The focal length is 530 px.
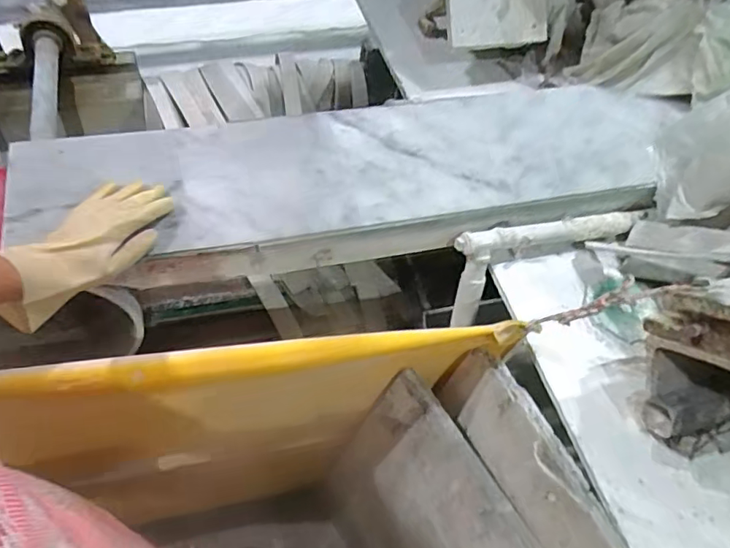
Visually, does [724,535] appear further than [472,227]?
No

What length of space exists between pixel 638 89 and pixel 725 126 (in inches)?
7.18

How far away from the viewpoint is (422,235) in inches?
26.93

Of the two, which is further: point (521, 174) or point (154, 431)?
point (154, 431)

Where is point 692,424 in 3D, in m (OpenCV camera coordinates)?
(0.325, 0.152, 0.566)

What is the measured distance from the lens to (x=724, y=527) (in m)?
0.568

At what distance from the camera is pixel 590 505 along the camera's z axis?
1.812ft

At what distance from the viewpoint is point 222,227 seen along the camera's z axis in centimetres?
60.7

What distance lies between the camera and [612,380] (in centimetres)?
65.1

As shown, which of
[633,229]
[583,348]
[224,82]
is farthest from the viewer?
[224,82]

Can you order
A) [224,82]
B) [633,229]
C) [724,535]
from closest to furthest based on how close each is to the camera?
[724,535], [633,229], [224,82]

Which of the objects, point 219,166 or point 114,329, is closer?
point 219,166

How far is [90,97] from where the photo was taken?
1118 mm

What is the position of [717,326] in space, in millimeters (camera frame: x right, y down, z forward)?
(309, 48, 508)

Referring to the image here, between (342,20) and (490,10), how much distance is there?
169.0 cm

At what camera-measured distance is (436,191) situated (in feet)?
2.239

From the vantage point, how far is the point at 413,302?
95.9cm

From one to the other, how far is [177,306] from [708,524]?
757mm

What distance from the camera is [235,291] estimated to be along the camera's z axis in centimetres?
89.8

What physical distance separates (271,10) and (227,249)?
85.32 inches

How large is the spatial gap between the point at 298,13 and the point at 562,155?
2008 mm

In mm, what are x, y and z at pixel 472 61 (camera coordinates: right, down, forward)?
(184, -373, 981)

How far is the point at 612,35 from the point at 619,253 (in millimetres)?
356
